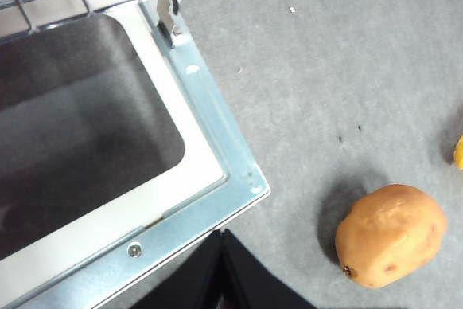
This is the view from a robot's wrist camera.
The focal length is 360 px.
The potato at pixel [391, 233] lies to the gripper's right.
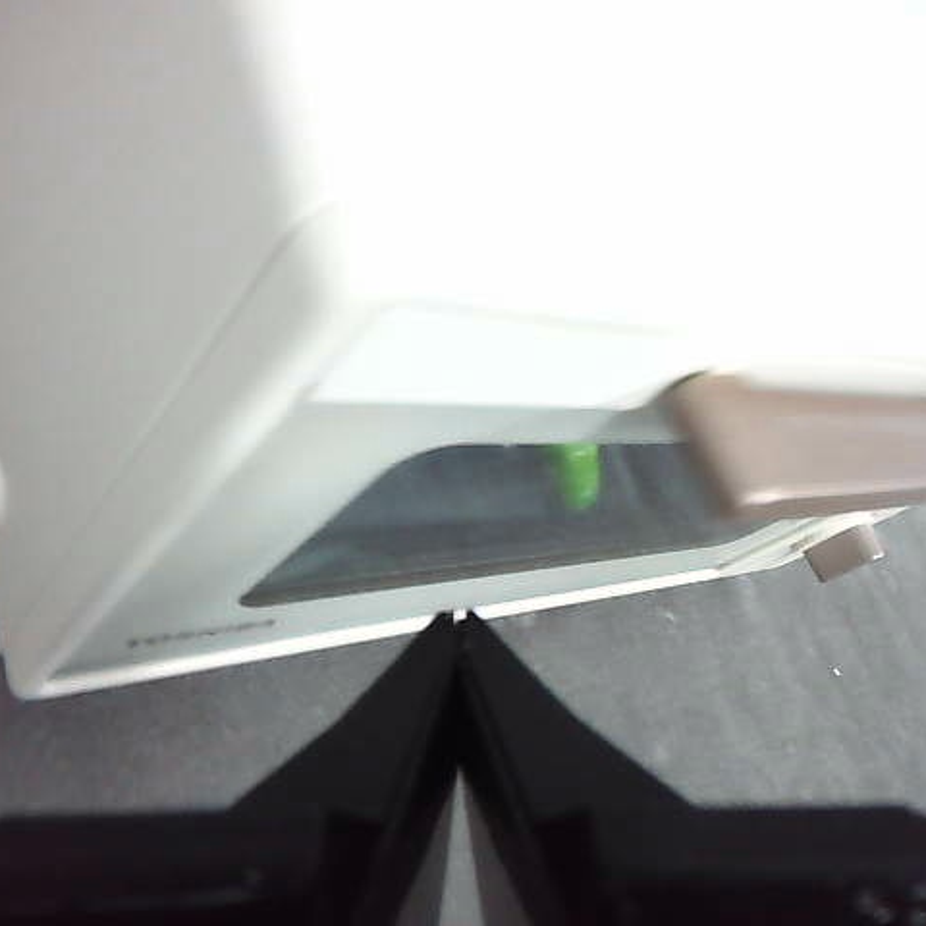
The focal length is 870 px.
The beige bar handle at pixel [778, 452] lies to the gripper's right.
